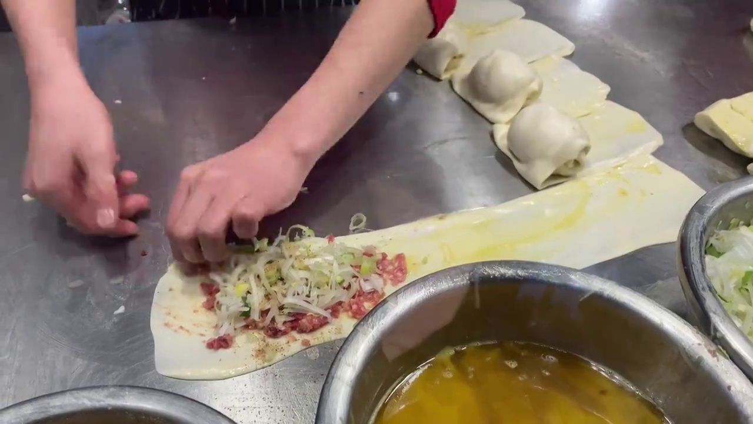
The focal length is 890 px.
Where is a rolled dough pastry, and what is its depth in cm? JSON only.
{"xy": [452, 242], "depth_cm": 88.8}
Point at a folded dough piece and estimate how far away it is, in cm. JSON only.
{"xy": [603, 138], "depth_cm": 100.9}
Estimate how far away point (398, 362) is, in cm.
69.3
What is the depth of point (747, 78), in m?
1.138
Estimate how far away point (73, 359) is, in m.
0.786
